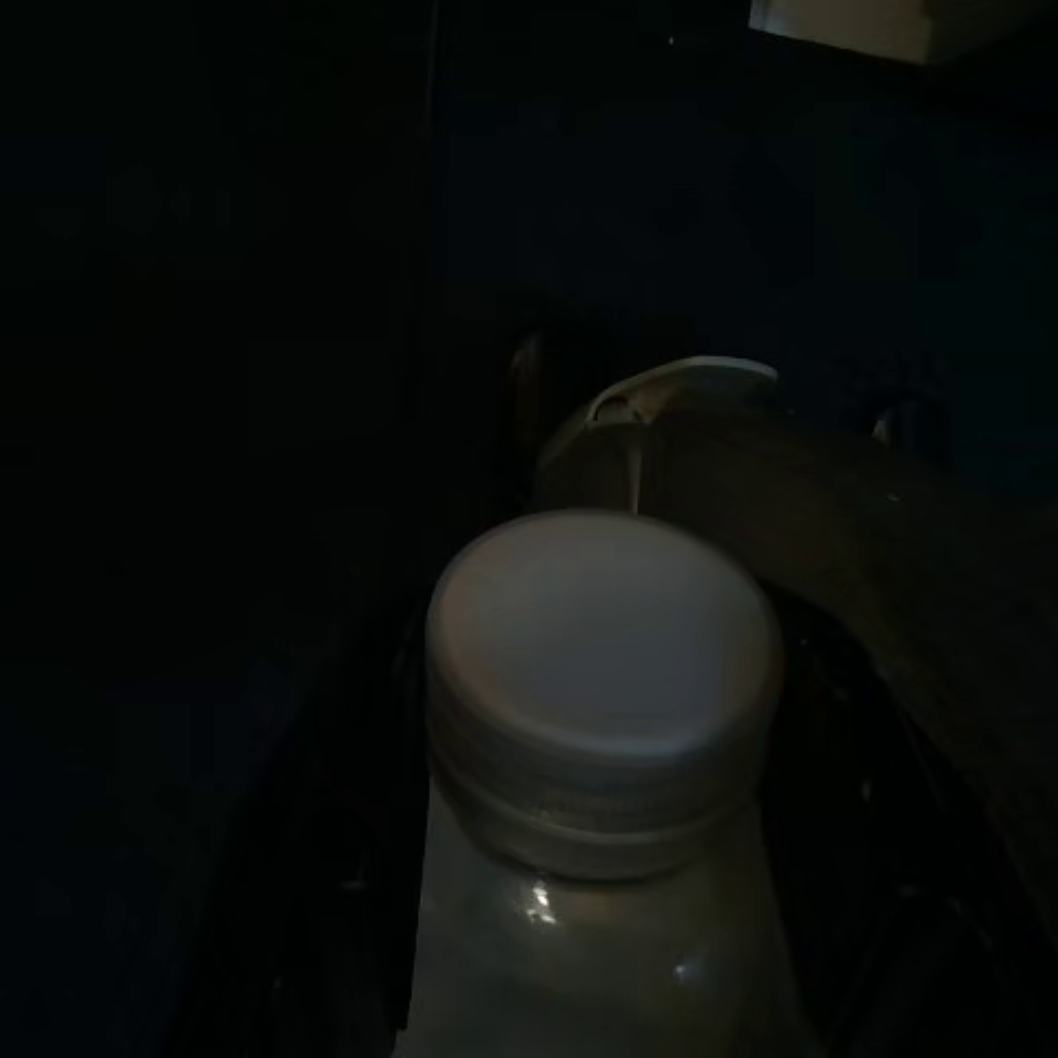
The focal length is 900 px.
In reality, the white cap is 3.2 cm wide.
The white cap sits 8.4 cm from the camera.
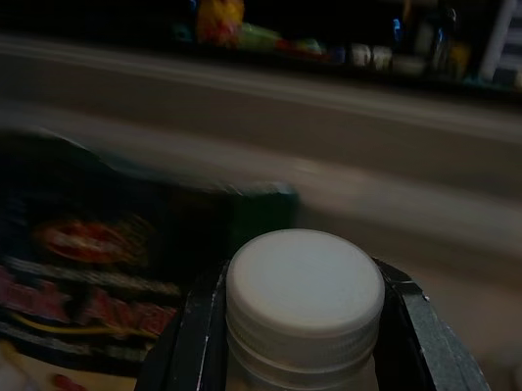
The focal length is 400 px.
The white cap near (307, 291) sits 8.0 cm from the camera.
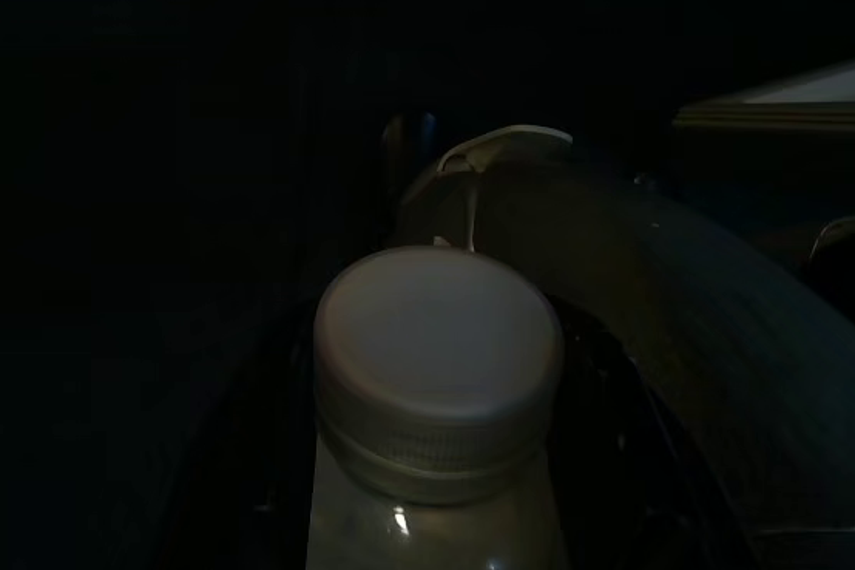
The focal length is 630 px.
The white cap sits 8.7 cm from the camera.
